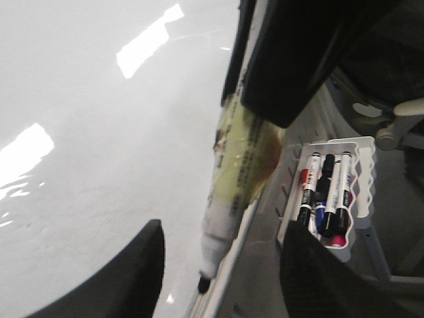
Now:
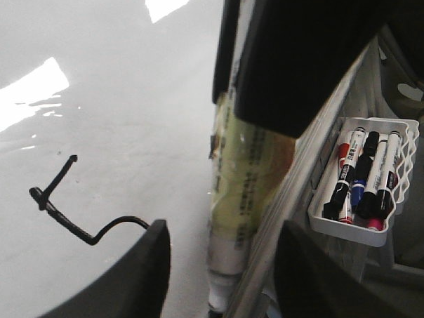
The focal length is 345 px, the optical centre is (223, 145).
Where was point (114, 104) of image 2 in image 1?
[73, 175]
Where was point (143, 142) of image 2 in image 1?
[101, 204]
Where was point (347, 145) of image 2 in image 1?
[307, 170]
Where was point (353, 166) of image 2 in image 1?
[313, 189]
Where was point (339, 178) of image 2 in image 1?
[302, 203]
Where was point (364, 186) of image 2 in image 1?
[325, 207]
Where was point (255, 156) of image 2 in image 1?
moved
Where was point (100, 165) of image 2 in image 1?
[65, 229]
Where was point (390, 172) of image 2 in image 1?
[345, 190]
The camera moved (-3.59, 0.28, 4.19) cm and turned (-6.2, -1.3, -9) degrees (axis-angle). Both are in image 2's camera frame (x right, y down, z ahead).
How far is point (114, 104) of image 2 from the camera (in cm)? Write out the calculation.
Same point in image 1: (73, 175)
Lens distortion: small
Without the rotation = (73, 175) rotated by (6.2, 1.3, 9) degrees = (82, 115)
Parallax in x = 82 - 114 = -32 px
Pixels from centre = 82 - 223 = -141 px
Depth = (focal length × move right - pixels from centre × move ahead) / parallax = (345 × (-3.59) - (-141) × 4.19) / (-32) = (-1238.55 - (-590.79)) / (-32) = -647.76 / (-32) = 20.2 cm
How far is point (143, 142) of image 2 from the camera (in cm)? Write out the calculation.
Same point in image 1: (101, 204)
Lens distortion: small
Without the rotation = (101, 204) rotated by (6.2, 1.3, 9) degrees = (106, 147)
Parallax in x = 106 - 143 = -37 px
Pixels from centre = 106 - 223 = -117 px
Depth = (focal length × move right - pixels from centre × move ahead) / parallax = (345 × (-3.59) - (-117) × 4.19) / (-37) = (-1238.55 - (-490.23)) / (-37) = -748.32 / (-37) = 20.2 cm
